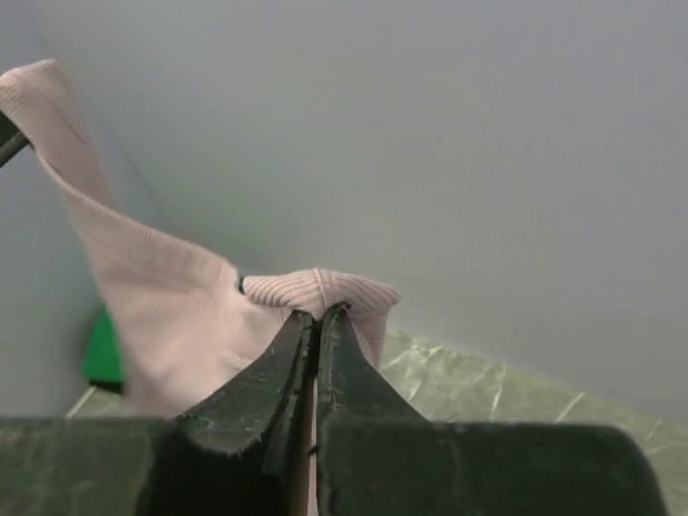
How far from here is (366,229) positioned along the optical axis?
64.9cm

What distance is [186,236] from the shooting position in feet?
3.124

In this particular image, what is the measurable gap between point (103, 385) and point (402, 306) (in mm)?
471

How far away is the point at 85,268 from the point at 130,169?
0.546 ft

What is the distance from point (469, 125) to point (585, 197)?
0.360ft

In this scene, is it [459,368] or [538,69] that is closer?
[538,69]

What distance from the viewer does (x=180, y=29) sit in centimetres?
55.9

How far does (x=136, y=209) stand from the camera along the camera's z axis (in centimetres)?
89.6

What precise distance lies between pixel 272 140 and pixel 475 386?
379 mm

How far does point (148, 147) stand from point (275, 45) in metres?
0.357

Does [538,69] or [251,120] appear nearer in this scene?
[538,69]

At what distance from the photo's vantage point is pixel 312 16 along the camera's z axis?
0.461m

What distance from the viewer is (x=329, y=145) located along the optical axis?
572mm

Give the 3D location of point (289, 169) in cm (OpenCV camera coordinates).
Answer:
(-6.2, -10.2, 64.2)

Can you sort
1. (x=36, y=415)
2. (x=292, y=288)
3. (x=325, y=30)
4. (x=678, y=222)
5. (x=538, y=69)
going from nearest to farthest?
(x=292, y=288), (x=538, y=69), (x=678, y=222), (x=325, y=30), (x=36, y=415)

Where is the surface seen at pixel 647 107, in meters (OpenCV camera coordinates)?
(0.201, -0.100, 0.370)

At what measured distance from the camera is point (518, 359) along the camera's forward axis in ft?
2.233

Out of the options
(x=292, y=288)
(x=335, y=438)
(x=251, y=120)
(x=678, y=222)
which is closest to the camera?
(x=335, y=438)

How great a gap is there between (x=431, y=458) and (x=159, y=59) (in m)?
0.664

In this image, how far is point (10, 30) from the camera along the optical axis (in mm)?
679

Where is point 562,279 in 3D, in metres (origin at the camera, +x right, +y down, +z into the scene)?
(0.209, 0.020, 0.538)

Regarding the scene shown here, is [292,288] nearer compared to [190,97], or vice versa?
[292,288]

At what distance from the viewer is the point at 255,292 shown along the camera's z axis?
0.154m
